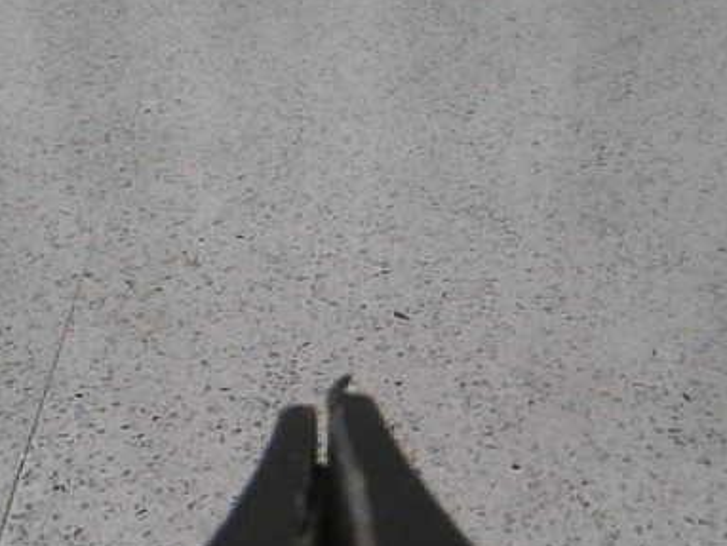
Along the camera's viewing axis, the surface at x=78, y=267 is 36.6cm out.
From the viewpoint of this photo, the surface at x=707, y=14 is 54.8cm away.
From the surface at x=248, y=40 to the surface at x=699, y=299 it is 28.1cm.
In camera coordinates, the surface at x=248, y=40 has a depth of 51.5cm.
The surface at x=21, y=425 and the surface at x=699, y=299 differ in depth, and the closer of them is the surface at x=21, y=425.
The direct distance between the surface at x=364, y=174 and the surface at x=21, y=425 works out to 18.5cm.
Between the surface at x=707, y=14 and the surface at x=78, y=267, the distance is 38.9cm.
